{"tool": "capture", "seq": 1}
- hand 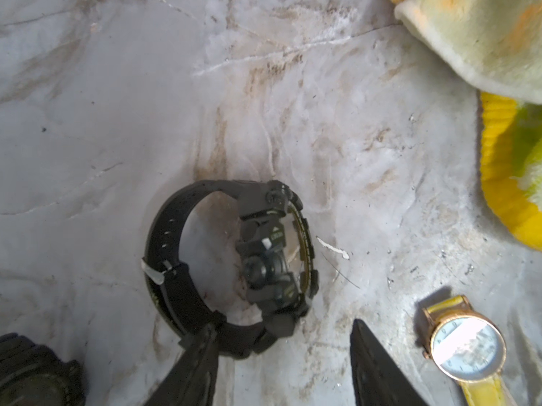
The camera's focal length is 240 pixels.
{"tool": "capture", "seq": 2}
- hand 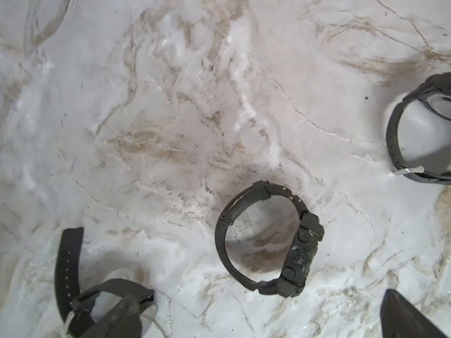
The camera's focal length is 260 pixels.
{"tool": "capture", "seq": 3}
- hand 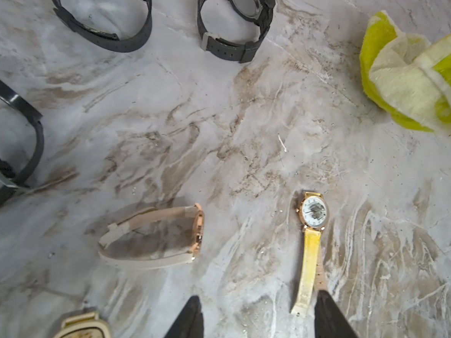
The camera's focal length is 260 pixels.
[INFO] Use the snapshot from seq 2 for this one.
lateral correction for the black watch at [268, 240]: right
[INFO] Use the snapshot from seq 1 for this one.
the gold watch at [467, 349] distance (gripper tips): 8.7cm
